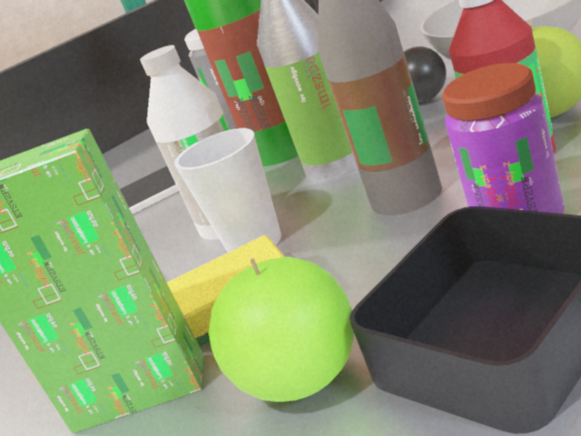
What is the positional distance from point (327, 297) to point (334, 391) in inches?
2.41

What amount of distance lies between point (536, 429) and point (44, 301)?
278 mm

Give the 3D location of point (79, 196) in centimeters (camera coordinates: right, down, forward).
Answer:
(-11.6, -1.2, 40.4)

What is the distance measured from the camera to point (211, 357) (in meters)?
0.496

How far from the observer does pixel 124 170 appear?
0.916 meters

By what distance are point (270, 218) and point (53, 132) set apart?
19.35 inches

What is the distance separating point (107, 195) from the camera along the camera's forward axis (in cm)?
41.8

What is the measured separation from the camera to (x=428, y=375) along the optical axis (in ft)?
1.218

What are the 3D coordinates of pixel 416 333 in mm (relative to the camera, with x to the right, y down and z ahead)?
(75, 69, 437)

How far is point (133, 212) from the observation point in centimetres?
77.4

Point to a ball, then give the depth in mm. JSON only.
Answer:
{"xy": [426, 72], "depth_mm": 732}

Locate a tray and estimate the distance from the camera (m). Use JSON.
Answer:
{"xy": [495, 313], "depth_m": 0.428}

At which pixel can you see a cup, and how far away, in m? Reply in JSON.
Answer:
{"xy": [231, 187], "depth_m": 0.563}

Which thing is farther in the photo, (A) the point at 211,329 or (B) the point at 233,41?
(B) the point at 233,41

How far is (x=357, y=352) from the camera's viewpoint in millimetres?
446

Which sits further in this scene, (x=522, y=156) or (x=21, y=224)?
(x=522, y=156)

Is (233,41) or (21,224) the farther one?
(233,41)

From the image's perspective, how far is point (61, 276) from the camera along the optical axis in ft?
1.393

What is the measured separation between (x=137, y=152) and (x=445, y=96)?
0.582 meters

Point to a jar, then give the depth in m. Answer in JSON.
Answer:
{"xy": [502, 140], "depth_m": 0.449}

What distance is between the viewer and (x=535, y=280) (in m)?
0.442
